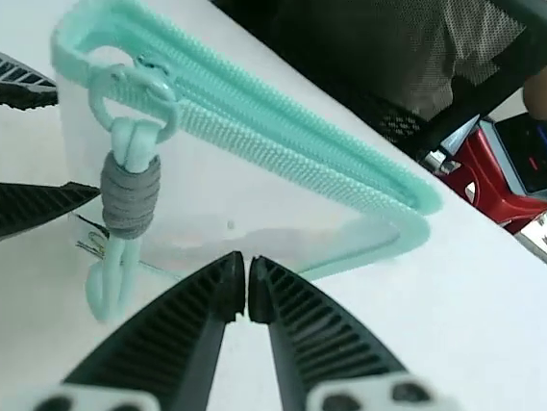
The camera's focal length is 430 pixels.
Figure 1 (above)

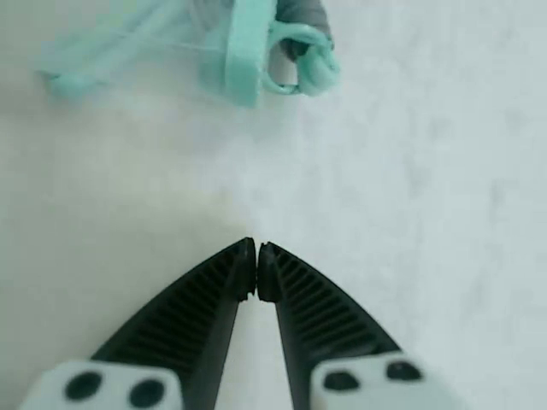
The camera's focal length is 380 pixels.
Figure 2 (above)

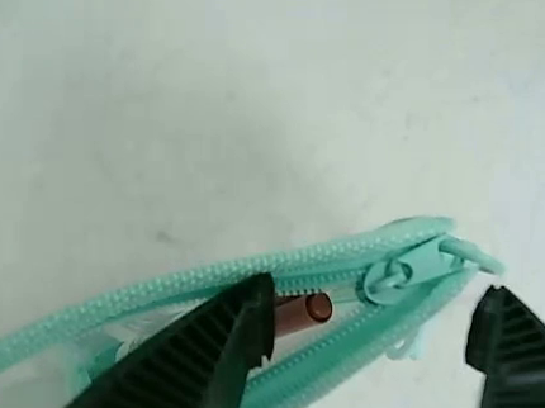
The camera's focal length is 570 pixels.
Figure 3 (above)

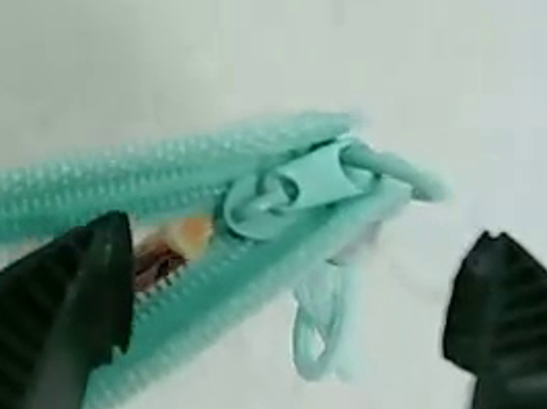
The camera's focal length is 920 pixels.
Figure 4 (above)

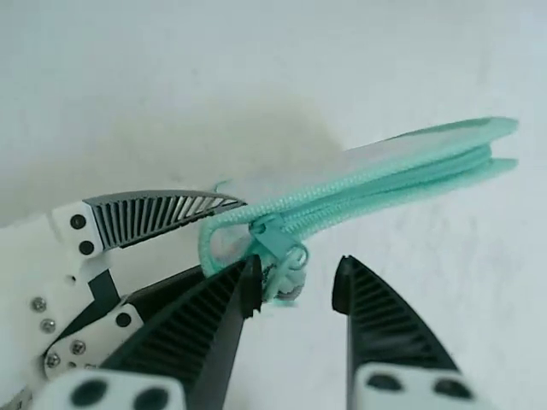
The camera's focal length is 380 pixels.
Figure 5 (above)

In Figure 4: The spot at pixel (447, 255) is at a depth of 36.3 centimetres.
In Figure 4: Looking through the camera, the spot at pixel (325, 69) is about 36.9 centimetres away.
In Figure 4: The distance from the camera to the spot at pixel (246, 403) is 33.6 centimetres.
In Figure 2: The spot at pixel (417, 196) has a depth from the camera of 15.9 centimetres.
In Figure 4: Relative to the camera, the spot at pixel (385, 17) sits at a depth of 38.0 centimetres.
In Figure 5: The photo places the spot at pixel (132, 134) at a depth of 35.4 centimetres.
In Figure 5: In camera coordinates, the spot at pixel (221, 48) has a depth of 37.7 centimetres.
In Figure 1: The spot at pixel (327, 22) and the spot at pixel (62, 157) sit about 48.8 centimetres from each other.
